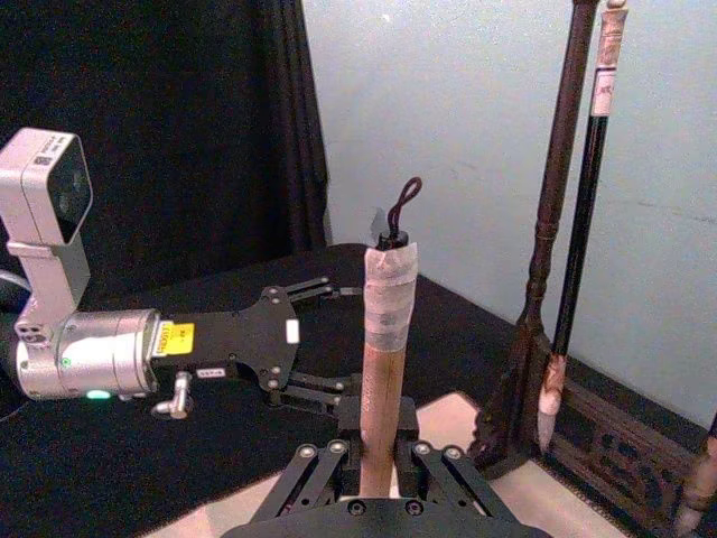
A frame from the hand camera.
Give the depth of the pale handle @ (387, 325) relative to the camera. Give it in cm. 11.3 centimeters
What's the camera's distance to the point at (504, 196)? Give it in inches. 20.1 inches
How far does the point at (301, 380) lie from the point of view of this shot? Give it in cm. 28.0 centimeters
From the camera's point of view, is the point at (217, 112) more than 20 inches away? Yes
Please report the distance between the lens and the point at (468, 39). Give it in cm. 49.8 centimeters
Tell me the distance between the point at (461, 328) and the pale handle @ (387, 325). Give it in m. 0.452 meters
